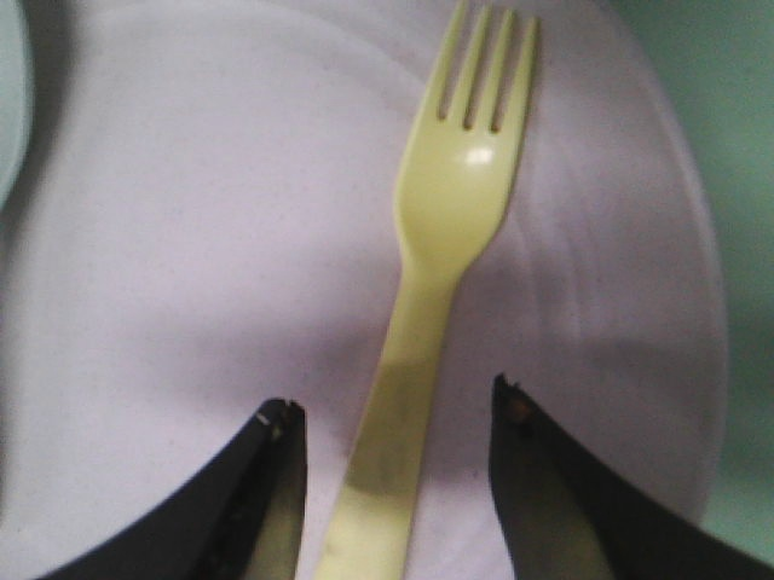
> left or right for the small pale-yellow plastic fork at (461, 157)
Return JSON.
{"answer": "right"}
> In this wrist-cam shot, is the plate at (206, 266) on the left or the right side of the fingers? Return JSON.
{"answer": "left"}
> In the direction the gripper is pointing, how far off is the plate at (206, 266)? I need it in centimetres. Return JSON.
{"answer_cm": 3.8}
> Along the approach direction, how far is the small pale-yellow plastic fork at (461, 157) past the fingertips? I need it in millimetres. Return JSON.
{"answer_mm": 35}
